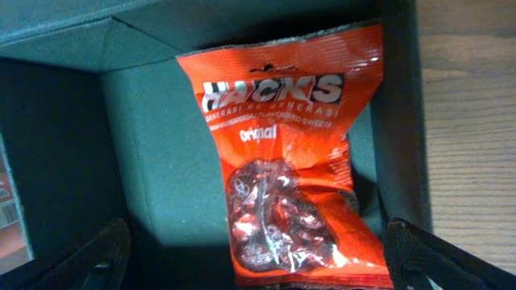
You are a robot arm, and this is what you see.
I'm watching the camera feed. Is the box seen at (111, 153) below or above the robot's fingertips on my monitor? In the image, the box seen at (111, 153) is above the robot's fingertips.
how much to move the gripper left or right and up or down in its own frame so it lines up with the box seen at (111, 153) You'd move 113 mm to the left and 20 mm down.
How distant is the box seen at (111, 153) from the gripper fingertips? Around 158 mm, I'd say.
